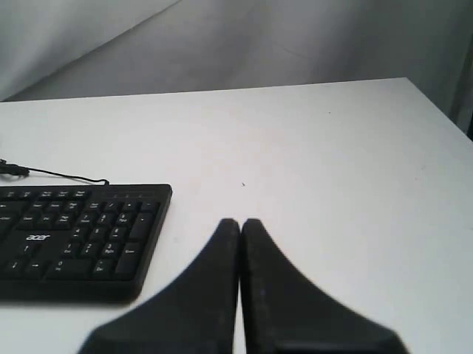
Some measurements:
The gripper's remaining advance to be level with the keyboard at [77, 243] is 0.196 m.
To bring the tool in line with the keyboard at [77, 243], nudge it left.
